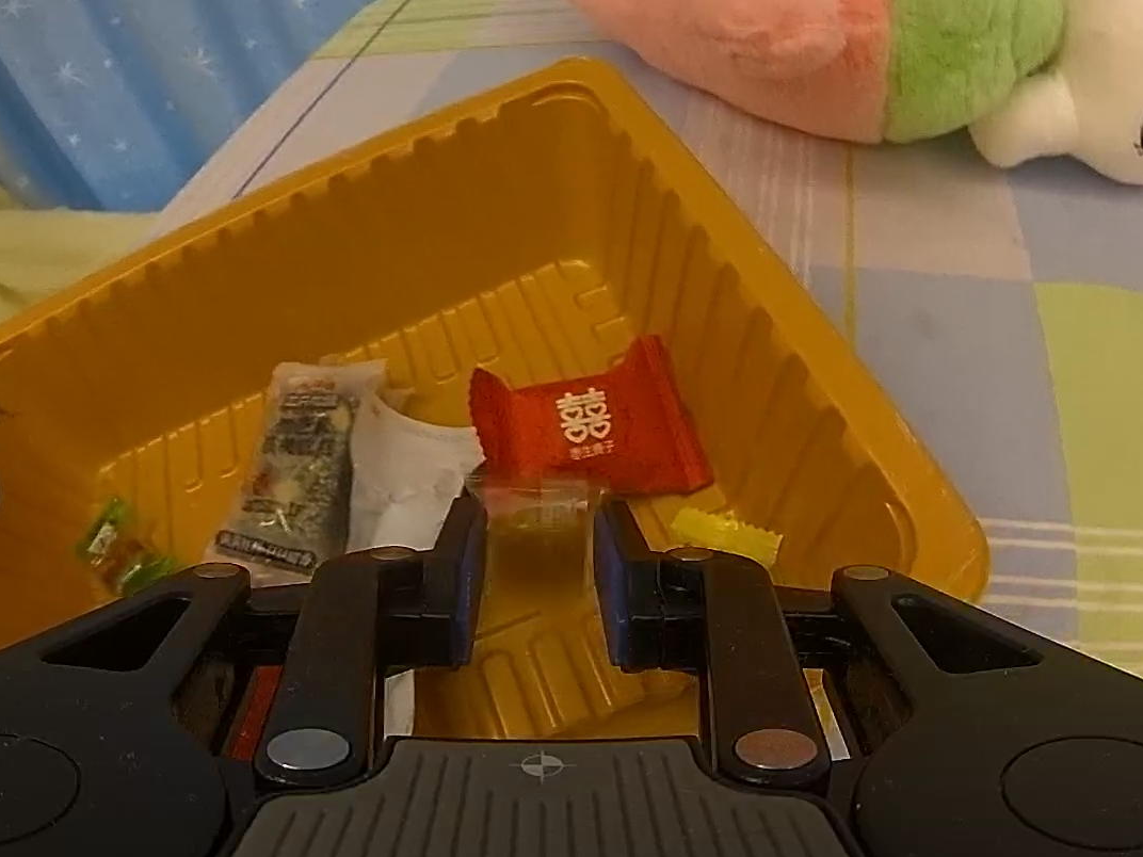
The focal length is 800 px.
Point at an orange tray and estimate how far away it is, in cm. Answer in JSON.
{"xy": [528, 228], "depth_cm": 28.5}
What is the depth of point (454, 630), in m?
0.088
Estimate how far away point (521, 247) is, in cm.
28.9
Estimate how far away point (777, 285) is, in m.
0.186
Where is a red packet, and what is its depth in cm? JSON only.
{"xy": [616, 430], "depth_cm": 21.8}
